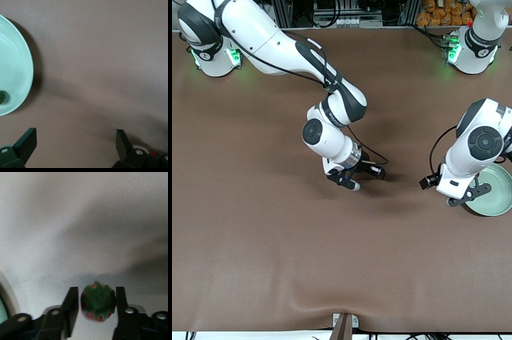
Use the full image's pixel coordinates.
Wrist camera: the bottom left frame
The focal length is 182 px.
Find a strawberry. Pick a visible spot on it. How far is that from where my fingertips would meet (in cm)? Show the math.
Where the fingertips would meet: pixel (96, 297), depth ~ 16.4 cm
Strawberry: pixel (97, 302), depth ~ 14.1 cm
Forward = object depth - fingertip depth = 14.1 - 16.4 = -2.3 cm
Right of the fingertips ~ 0.2 cm
Down from the fingertips ~ -0.4 cm
Straight-line distance = sqrt(forward**2 + right**2 + down**2) = sqrt((-2.3)**2 + 0.2**2 + (-0.4)**2) = 2.3 cm
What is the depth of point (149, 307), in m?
0.164
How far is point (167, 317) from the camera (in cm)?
10.6
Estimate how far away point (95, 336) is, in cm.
22.3
